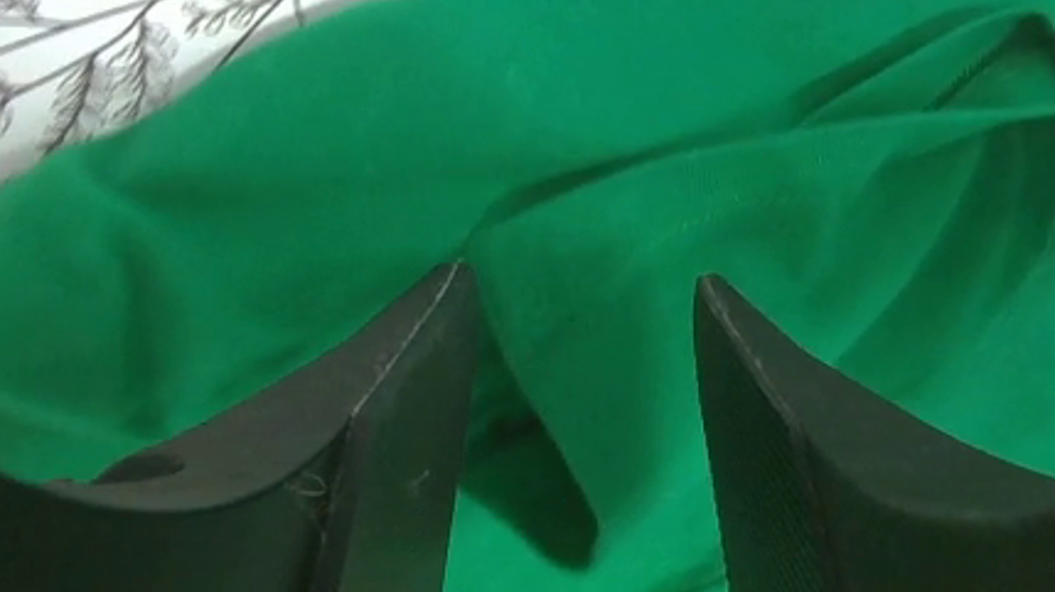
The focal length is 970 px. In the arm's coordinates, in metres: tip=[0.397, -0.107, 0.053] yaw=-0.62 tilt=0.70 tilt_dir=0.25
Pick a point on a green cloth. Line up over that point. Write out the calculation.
Green cloth: pixel (743, 55)
Where the gripper would land: (516, 237)
Offset right in the picture ≈ 0.051 m
Offset up in the picture ≈ 0.024 m
Picture right, in the arm's axes = (cos(yaw), sin(yaw)) = (cos(-0.62), sin(-0.62)) = (0.814, -0.581)
Picture up, in the arm's axes = (-sin(yaw), cos(yaw)) = (0.581, 0.814)
Move = offset right × picture right + offset up × picture up = 0.051 × (0.814, -0.581) + 0.024 × (0.581, 0.814) = (0.055, -0.010) m
Goal = tip + move = (0.397, -0.107) + (0.055, -0.010) = (0.452, -0.117) m
Length of the move = √(0.055² + (-0.010)²) = 0.056 m
Already lined up (within 0.02 m)? 0.056 ≥ 0.02, so no
